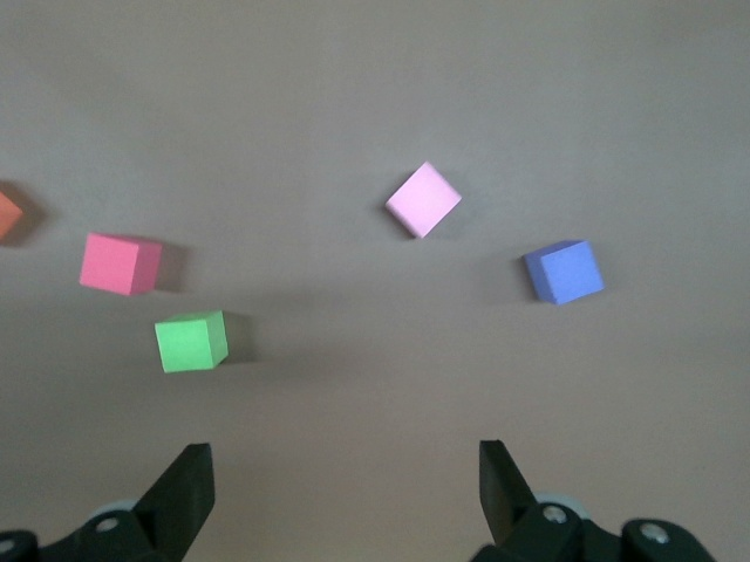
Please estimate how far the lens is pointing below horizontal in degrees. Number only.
84
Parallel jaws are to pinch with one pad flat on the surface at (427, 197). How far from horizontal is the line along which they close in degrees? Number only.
89
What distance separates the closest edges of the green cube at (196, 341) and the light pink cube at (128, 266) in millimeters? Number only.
41
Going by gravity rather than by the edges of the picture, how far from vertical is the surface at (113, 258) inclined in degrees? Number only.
88
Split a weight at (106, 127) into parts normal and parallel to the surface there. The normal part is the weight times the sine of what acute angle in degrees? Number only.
90
